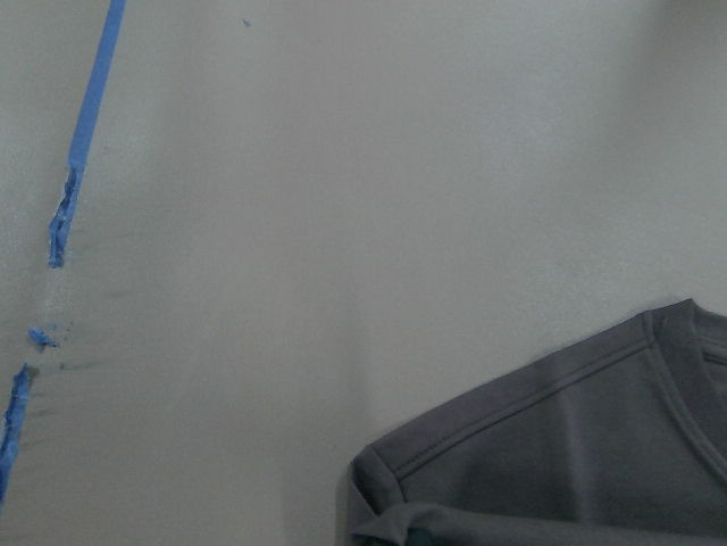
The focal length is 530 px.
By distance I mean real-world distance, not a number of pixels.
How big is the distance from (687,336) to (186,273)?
229 millimetres

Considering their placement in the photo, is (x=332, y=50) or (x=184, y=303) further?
(x=332, y=50)

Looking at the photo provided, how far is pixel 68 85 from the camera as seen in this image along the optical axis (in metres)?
0.290

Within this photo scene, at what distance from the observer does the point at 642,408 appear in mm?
224

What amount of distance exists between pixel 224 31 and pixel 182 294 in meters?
0.162

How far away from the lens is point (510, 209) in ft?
0.857

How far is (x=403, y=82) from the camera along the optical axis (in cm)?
29.2

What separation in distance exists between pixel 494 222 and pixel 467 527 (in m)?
0.137

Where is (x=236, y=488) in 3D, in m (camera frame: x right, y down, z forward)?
(-0.051, 0.085, 0.212)

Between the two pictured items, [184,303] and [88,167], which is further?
[88,167]

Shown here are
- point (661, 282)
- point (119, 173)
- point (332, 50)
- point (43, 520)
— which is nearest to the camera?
point (43, 520)

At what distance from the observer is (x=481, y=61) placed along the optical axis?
29.8cm

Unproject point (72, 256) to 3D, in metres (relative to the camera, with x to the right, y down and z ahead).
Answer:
(-0.138, -0.009, 0.250)

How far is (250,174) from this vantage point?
0.268 metres

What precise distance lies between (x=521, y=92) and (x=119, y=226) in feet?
0.726

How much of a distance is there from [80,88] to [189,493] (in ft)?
0.731

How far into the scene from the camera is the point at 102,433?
0.719 feet

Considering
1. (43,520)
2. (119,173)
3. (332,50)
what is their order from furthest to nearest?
(332,50), (119,173), (43,520)

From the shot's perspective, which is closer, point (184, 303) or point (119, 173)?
point (184, 303)

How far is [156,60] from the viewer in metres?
0.297

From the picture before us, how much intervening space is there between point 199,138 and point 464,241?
14.7 cm

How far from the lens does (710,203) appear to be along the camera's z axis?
26.3 centimetres

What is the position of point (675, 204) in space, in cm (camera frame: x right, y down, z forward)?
(15.5, -3.6, 26.3)
